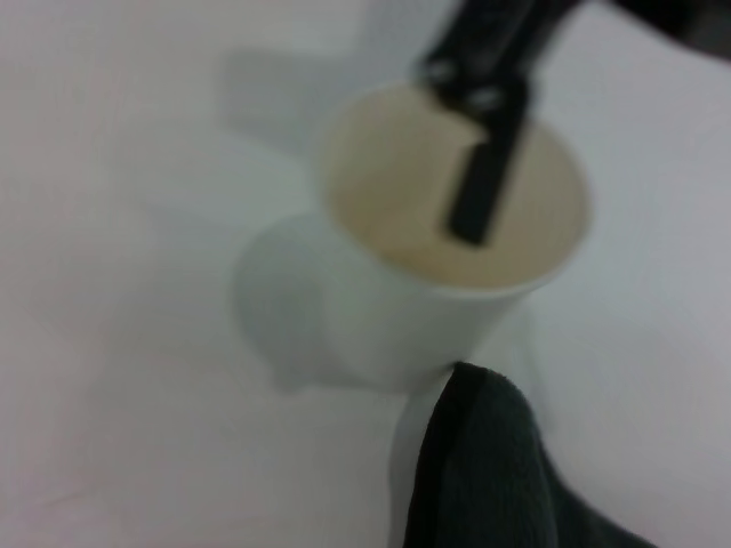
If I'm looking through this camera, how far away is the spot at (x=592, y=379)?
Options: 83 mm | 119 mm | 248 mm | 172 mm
248 mm
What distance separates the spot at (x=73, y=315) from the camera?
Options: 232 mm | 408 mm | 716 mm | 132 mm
232 mm
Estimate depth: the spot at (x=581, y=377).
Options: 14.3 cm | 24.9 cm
24.9 cm
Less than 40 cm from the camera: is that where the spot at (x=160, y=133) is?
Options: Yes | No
Yes
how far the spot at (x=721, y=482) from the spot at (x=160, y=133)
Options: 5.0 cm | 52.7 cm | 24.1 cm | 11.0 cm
24.1 cm
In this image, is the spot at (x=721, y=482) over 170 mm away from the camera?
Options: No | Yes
Yes
